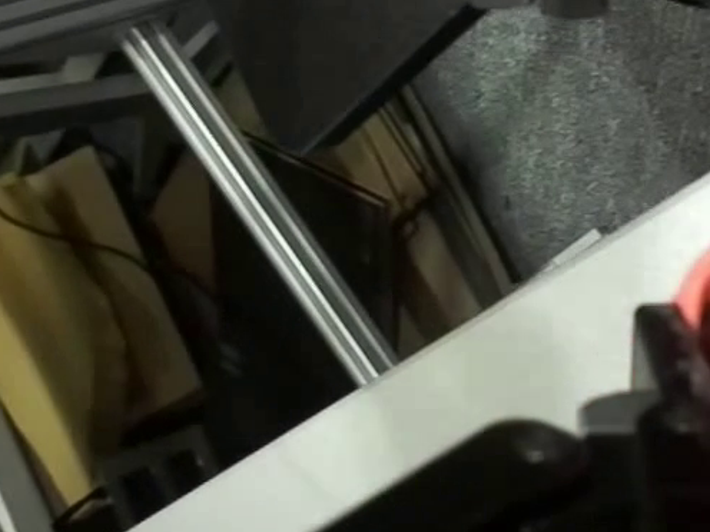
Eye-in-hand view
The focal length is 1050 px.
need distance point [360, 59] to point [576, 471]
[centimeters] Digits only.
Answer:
35.4
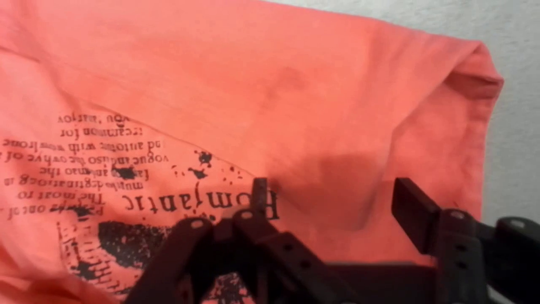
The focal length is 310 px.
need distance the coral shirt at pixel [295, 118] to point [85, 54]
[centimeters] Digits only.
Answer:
13.5
